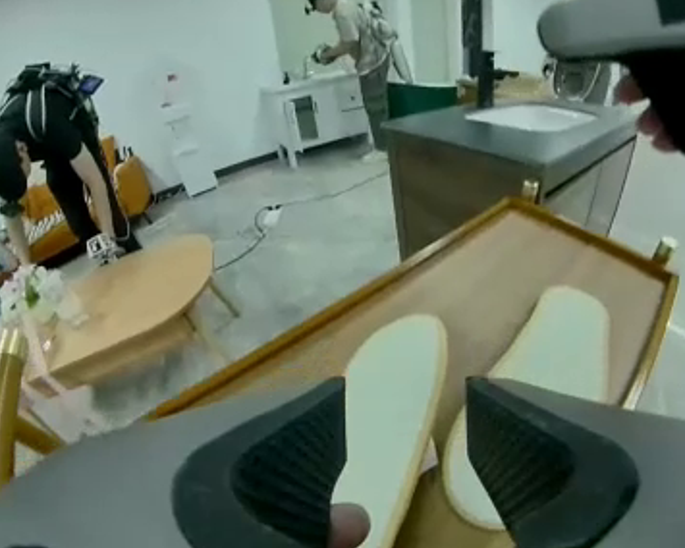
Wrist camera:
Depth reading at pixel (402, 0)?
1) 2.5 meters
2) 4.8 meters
1
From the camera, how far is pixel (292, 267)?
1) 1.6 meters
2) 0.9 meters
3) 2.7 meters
1
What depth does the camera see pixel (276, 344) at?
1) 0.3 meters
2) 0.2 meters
1
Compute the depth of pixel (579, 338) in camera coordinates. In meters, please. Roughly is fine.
0.2 meters
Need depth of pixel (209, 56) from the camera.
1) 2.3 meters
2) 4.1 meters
1
